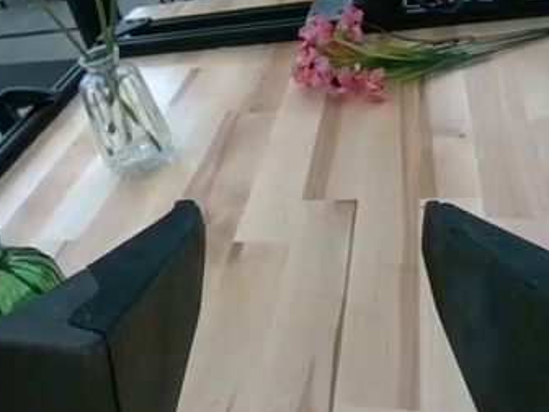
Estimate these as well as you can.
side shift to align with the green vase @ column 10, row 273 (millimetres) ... left 170
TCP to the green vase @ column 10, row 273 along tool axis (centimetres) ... 18
